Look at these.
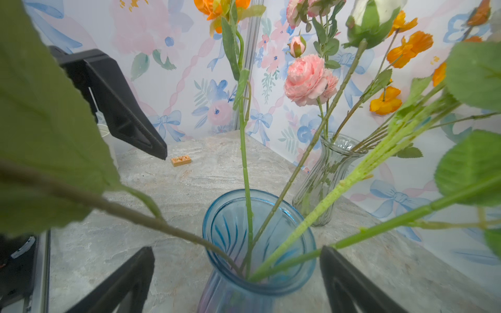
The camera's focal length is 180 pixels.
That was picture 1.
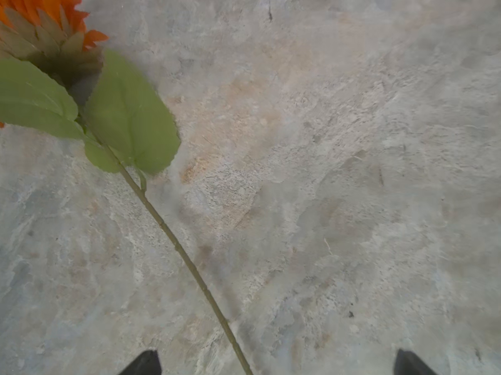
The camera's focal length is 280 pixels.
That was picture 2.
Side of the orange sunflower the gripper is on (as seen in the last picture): right
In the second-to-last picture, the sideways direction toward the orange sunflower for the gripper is right.
